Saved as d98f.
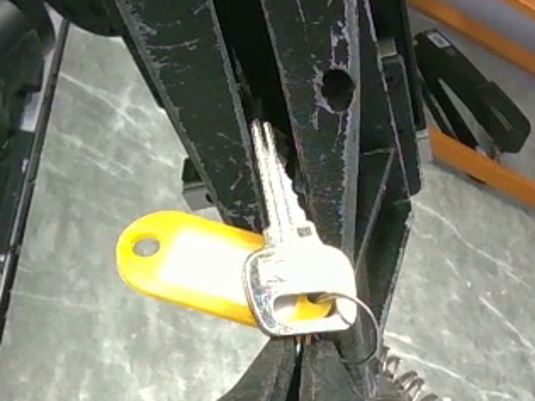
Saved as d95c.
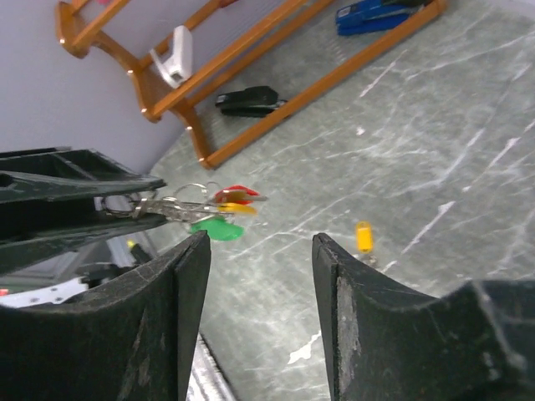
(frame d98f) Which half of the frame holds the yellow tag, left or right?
left
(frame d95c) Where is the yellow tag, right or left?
right
